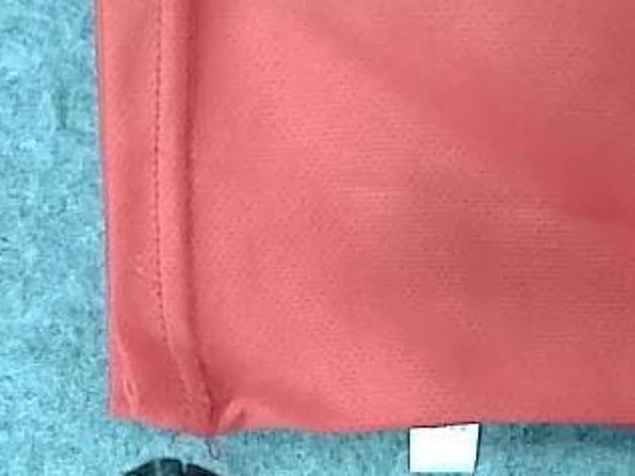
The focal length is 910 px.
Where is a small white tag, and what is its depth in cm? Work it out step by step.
Location: (445, 448)
Edge pixels: (408, 449), (477, 449)
Size in the image = 477 - 408 = 69 px
True size ~ 1.5 cm
Depth = focal length * true size / size in the image = 910 * 1.5 / 69 = 19.8 cm
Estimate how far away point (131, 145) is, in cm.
19.5
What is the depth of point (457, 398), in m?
0.193
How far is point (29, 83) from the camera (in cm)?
20.0
